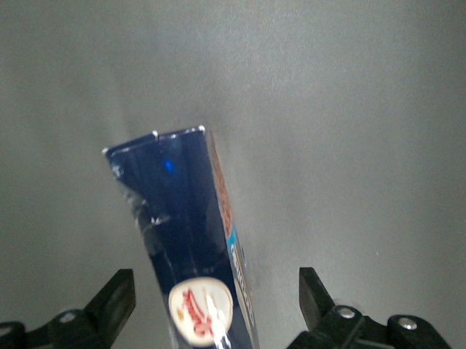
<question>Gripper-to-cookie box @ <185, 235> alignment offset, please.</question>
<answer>14 millimetres left / 24 millimetres up</answer>
